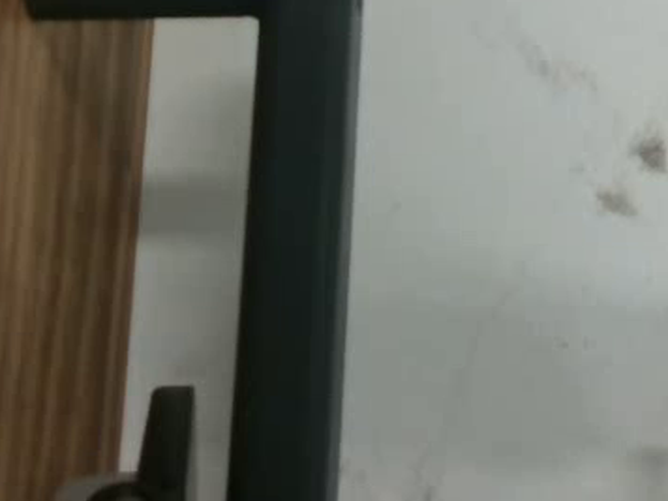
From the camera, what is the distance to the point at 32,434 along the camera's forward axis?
19.2 centimetres

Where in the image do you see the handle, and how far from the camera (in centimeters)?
(299, 179), 16.3 centimeters

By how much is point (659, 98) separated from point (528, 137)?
0.086ft

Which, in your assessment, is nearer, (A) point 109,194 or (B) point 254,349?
(B) point 254,349

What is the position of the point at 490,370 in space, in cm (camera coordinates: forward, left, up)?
(23.1, -3.1, -2.4)

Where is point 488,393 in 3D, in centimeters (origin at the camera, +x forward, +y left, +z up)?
(23.0, -3.1, -2.8)

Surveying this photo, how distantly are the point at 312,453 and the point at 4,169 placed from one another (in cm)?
6.7

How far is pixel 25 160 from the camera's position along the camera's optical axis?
0.185 metres

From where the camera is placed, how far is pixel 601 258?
23.0 cm

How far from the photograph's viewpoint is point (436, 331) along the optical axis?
9.19 inches

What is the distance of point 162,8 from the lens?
0.591 feet

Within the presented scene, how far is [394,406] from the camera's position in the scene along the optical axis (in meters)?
0.233

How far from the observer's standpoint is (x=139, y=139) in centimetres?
24.1

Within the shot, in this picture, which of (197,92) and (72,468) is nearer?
(72,468)

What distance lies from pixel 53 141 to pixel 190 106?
0.185 ft

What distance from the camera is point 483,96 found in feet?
0.782

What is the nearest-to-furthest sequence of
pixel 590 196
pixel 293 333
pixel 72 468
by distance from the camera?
1. pixel 293 333
2. pixel 72 468
3. pixel 590 196

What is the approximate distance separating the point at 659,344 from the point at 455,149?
0.182 ft
